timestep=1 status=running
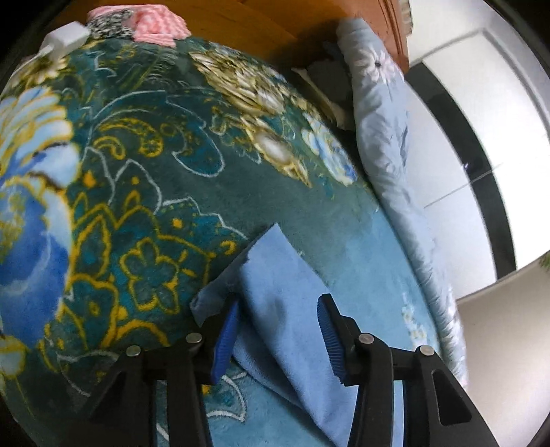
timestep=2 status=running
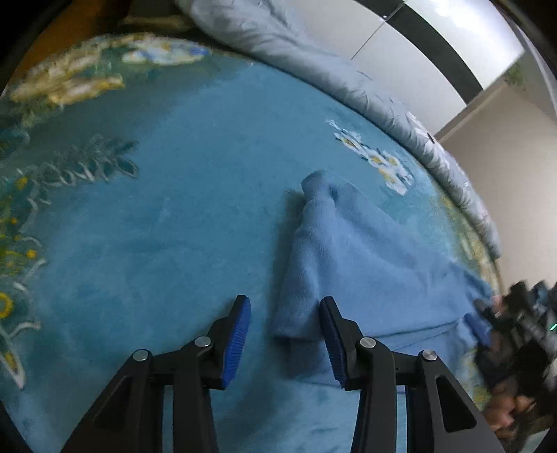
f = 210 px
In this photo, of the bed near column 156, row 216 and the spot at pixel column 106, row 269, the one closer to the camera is the spot at pixel column 106, row 269.
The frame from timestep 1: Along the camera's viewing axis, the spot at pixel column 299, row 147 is 31.8 cm out.
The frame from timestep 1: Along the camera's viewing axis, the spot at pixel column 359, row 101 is 41.8 cm out.
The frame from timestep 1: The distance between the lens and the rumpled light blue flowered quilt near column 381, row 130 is 44.1 cm.
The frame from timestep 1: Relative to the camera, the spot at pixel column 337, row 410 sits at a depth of 13.4 cm.
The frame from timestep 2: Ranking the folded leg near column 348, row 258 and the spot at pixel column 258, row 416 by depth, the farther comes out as the folded leg near column 348, row 258.
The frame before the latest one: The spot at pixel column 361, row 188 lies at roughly 45.5 cm from the camera.
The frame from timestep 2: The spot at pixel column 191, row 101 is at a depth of 18.5 cm.
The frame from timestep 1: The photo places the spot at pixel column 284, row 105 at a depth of 35.4 cm.
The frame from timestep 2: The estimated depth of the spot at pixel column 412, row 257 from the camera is 19.7 cm.
